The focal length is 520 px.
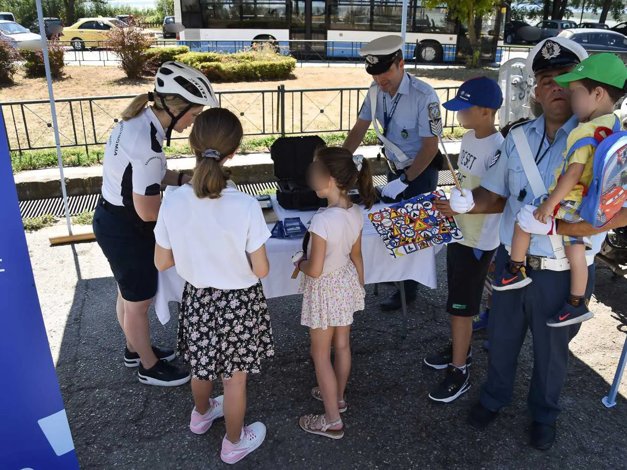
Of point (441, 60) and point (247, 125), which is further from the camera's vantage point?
point (441, 60)

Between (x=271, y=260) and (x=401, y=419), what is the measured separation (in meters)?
1.12

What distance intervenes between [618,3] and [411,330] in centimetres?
4154

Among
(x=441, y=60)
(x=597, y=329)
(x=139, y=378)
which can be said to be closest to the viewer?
(x=139, y=378)

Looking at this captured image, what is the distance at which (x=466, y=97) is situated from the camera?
8.54 ft

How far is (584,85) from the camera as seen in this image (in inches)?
81.0

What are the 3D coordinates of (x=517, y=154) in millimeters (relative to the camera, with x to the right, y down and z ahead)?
(924, -364, 2331)

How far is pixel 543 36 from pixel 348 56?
12.2 meters

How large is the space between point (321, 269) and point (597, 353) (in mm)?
2234

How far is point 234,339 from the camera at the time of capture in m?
2.33

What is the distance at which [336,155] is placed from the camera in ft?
7.45

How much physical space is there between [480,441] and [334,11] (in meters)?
17.0

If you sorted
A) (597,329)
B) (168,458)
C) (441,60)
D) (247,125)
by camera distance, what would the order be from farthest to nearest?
(441,60), (247,125), (597,329), (168,458)

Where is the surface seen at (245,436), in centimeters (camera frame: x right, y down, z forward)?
(-34, 101, 260)

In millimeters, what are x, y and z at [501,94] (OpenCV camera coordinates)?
(939, -701, 2564)

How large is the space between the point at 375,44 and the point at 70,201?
15.0 ft

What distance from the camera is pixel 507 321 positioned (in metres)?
2.58

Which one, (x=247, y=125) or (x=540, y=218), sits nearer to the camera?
(x=540, y=218)

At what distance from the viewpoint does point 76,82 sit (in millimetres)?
13844

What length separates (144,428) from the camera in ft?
9.00

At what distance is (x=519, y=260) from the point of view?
2.33m

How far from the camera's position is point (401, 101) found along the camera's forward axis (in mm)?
3495

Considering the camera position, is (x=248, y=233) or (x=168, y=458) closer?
(x=248, y=233)
